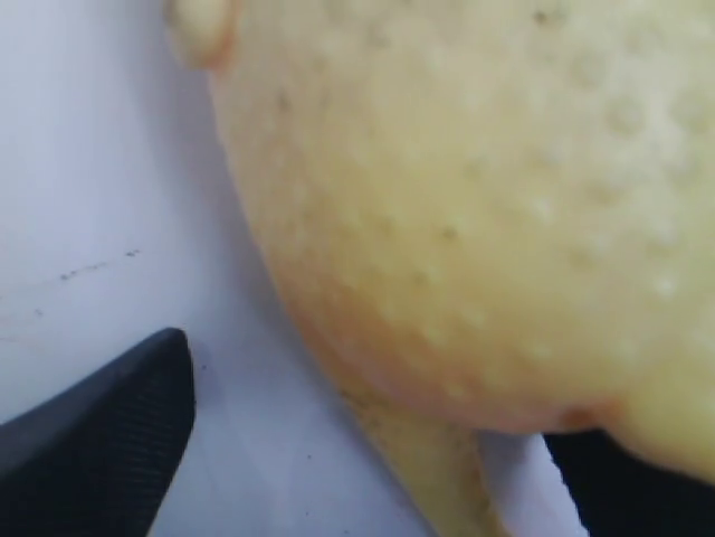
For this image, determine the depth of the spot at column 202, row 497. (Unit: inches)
Approximately 4.8 in.
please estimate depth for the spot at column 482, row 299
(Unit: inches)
Approximately 2.4 in.
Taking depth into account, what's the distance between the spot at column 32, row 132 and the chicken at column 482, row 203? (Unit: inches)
Approximately 3.7 in.
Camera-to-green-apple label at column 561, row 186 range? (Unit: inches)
Not visible.
